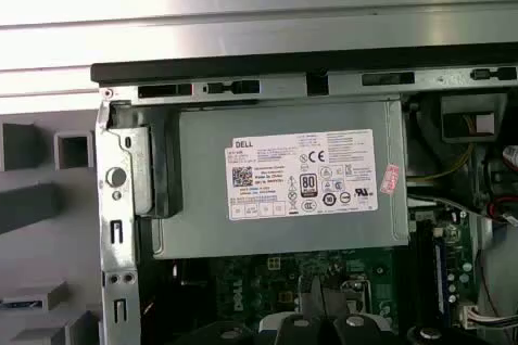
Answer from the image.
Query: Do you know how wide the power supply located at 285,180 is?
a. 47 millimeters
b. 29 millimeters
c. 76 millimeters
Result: c.
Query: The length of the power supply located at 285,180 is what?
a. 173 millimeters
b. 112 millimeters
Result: b.
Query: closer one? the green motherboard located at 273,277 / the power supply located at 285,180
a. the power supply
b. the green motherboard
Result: a.
